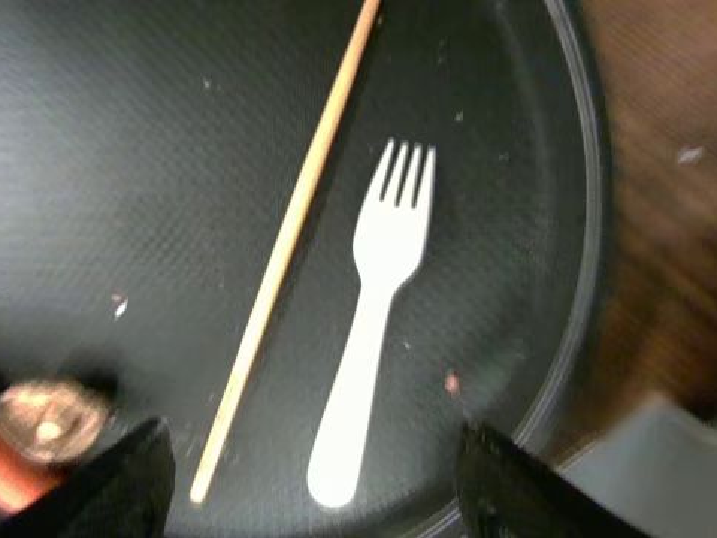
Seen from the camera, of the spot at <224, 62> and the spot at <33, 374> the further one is the spot at <33, 374>.
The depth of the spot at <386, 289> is 0.200 m.
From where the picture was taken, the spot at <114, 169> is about 0.208 m away.
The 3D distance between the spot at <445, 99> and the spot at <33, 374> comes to 0.238 m.
